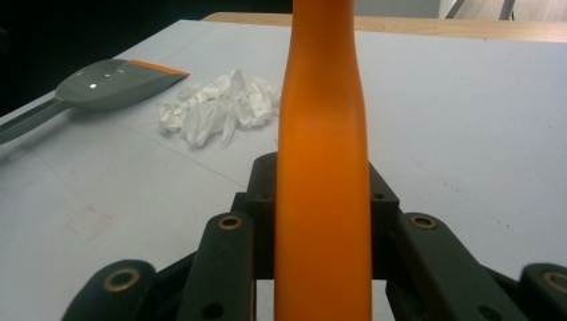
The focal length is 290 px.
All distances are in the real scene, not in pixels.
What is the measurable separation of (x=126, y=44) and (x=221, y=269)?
0.695 m

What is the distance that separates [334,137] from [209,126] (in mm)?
249

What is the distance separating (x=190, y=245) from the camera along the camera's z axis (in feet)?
0.716

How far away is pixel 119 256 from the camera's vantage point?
225 millimetres

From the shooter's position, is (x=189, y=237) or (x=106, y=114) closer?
(x=189, y=237)

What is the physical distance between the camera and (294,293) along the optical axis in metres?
0.064

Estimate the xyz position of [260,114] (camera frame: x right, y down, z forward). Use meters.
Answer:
(-0.024, -0.047, 0.299)

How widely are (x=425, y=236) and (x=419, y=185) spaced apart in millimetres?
159

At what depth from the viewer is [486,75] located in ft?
0.933

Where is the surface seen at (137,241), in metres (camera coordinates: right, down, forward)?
(-0.117, 0.065, 0.232)

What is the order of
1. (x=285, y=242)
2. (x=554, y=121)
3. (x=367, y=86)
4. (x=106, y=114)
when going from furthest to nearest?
1. (x=106, y=114)
2. (x=367, y=86)
3. (x=554, y=121)
4. (x=285, y=242)

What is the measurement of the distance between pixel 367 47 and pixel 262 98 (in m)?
0.169

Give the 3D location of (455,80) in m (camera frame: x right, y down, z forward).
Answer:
(0.173, -0.080, 0.290)

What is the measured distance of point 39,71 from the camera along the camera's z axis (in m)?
0.518

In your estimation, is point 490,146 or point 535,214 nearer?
point 535,214

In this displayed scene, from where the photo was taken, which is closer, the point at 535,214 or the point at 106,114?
the point at 535,214

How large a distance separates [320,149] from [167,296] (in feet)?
0.158

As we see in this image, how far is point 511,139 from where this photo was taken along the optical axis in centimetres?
22.3

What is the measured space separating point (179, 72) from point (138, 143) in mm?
145

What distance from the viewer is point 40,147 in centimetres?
37.4

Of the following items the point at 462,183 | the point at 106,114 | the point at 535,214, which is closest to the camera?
the point at 535,214

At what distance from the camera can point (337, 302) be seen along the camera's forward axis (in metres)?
0.063

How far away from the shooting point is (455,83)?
28.6cm
